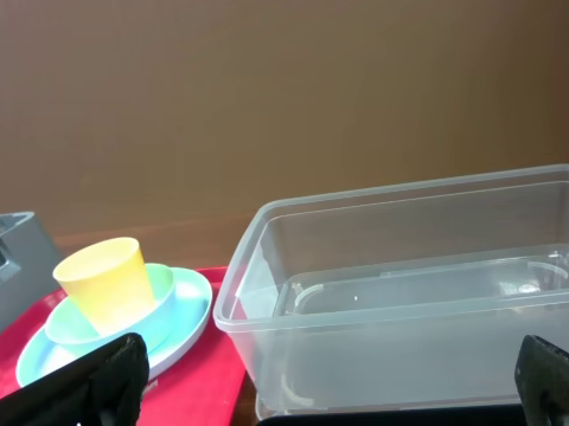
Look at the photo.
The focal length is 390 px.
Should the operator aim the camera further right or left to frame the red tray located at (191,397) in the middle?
left
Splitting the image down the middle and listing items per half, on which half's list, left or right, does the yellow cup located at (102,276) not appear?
right
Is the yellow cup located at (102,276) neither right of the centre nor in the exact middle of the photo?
yes
